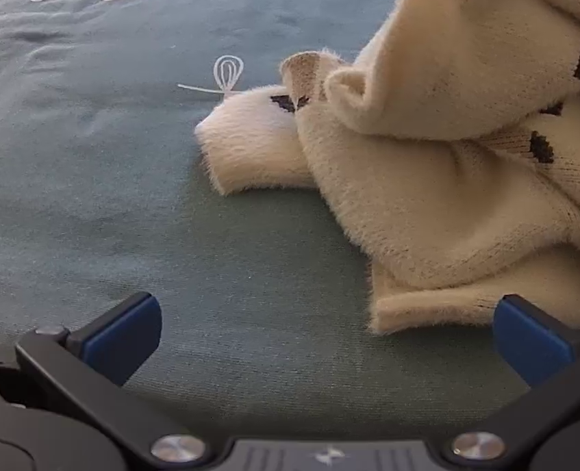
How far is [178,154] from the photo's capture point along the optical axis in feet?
1.218

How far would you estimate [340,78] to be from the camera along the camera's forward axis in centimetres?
26.9

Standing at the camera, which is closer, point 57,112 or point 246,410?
point 246,410

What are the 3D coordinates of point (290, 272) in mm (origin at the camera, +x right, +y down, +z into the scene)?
(0, 22, 303)

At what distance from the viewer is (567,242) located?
239mm

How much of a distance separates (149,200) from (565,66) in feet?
0.898

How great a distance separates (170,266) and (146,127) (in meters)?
0.141

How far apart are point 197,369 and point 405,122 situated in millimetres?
175

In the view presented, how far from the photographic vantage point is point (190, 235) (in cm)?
32.2

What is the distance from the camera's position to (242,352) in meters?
0.272

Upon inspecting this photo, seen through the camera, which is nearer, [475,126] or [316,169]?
[475,126]

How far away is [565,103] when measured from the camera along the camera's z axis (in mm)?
245

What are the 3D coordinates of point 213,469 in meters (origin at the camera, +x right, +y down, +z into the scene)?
(-0.010, 0.030, 0.060)

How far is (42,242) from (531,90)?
0.319 metres

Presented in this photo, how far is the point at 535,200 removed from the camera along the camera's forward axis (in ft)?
0.806

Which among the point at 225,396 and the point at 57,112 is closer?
the point at 225,396

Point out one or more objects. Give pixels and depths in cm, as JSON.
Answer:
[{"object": "cream fuzzy sweater", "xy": [498, 141], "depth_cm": 26.2}, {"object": "blue-green bedsheet", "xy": [59, 126], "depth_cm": 40.1}]

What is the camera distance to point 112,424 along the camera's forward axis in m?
0.069
